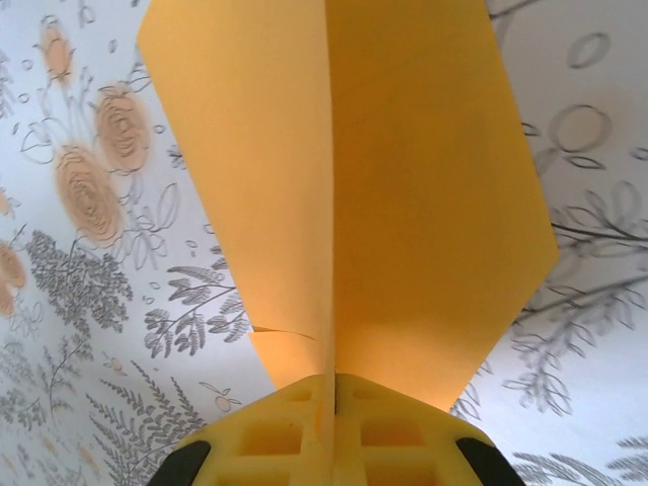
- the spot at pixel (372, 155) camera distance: 98 millimeters
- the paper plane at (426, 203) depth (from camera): 95 millimeters
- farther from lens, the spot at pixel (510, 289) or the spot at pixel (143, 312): the spot at pixel (143, 312)
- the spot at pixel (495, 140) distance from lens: 84 millimeters
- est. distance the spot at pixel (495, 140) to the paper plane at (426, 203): 20 millimeters
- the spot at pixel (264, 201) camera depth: 119 millimeters
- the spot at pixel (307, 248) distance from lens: 118 millimeters
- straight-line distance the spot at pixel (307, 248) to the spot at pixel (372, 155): 35 millimeters
